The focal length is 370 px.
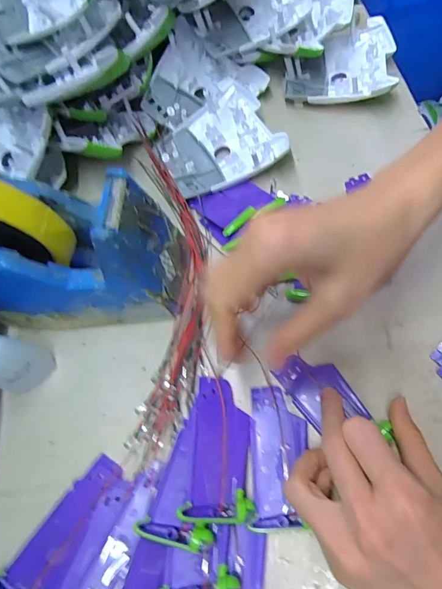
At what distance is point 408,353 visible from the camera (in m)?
0.238

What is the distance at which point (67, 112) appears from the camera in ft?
1.232

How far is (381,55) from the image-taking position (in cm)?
36.4

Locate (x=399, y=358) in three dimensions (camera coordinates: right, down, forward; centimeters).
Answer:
(13.0, 4.9, 23.8)

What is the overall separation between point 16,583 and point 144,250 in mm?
218

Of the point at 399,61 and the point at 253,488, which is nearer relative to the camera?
the point at 253,488

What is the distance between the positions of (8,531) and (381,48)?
0.510m

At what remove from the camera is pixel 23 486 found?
0.880 feet

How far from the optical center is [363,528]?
151 millimetres

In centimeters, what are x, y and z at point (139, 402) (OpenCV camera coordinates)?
(-5.4, 8.2, 27.5)

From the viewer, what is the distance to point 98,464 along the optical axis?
0.857 ft

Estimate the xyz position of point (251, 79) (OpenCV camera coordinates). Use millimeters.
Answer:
(40, -213, 399)

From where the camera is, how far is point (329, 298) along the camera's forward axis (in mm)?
176

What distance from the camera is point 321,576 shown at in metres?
0.192

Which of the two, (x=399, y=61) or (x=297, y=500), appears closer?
(x=297, y=500)

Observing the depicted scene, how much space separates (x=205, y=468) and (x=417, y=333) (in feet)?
0.574

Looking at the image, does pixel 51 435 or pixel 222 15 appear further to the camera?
pixel 222 15

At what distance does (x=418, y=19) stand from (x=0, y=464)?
2.685 feet

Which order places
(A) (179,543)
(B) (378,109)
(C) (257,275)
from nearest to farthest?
(C) (257,275)
(A) (179,543)
(B) (378,109)

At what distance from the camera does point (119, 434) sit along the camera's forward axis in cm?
26.8

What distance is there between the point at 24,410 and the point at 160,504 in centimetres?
13.4

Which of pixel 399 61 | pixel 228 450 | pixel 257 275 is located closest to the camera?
pixel 257 275

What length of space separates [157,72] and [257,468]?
372mm
